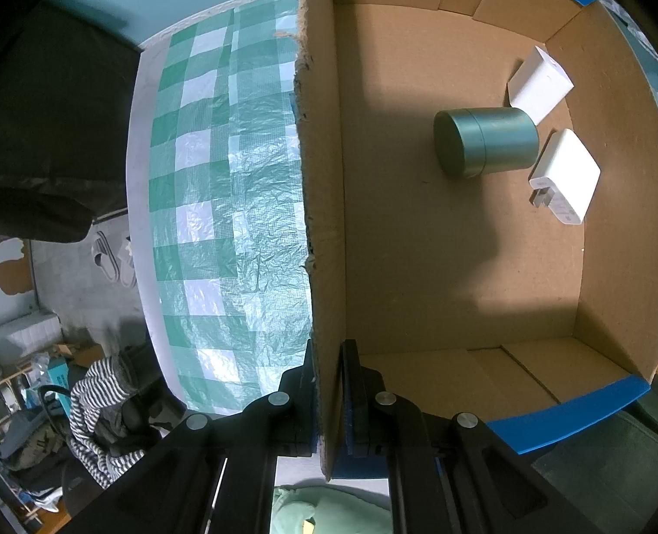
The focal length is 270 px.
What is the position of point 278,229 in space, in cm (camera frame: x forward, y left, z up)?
(18.5, 3.6, 2.7)

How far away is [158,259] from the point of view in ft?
0.641

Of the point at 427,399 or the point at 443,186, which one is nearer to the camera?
the point at 427,399

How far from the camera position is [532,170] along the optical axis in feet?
0.506

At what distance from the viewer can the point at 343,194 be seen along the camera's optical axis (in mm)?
171

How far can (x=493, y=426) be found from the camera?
0.086 meters

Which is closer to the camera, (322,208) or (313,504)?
(322,208)

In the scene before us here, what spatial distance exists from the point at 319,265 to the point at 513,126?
14.8 centimetres

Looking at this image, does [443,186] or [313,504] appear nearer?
[443,186]

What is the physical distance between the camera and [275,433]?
2.59 inches

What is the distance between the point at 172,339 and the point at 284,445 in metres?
0.193

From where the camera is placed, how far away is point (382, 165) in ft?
0.550

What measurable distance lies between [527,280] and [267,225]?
0.672ft

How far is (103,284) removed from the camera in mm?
1027

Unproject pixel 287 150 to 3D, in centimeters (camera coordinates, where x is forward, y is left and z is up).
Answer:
(17.7, 2.9, 8.3)

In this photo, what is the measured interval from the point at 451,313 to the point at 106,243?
1437 millimetres

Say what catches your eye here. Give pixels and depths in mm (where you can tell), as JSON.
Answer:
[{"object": "cardboard box", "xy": [326, 245]}, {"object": "white plug charger", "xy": [567, 176]}, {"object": "white block", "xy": [541, 83]}, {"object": "green cylindrical tin", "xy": [486, 148], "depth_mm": 122}]

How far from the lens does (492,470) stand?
1.76 inches
